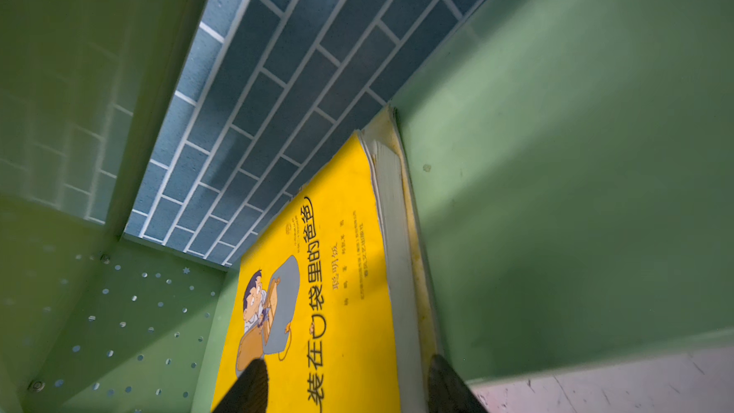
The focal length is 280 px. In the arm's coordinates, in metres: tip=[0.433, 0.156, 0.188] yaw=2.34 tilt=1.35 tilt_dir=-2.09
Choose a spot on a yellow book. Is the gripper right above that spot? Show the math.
Yellow book: pixel (325, 317)
Going straight down, the gripper lands at: (396, 384)
Offset right in the picture: about -0.045 m
Offset up in the picture: about 0.040 m
Picture right, in the arm's axes = (cos(yaw), sin(yaw)) = (cos(2.34), sin(2.34)) = (-0.696, 0.718)
Picture up, in the arm's axes = (-sin(yaw), cos(yaw)) = (-0.718, -0.696)
Move = offset right * picture right + offset up * picture up = -0.045 * (-0.696, 0.718) + 0.040 * (-0.718, -0.696) = (0.003, -0.060) m
Target = tip + move = (0.433, 0.156) + (0.003, -0.060) = (0.436, 0.096) m
Distance to move = sqrt(0.003^2 + (-0.060)^2) = 0.060 m
Lined up (within 0.02 m)? 0.060 >= 0.02, so no
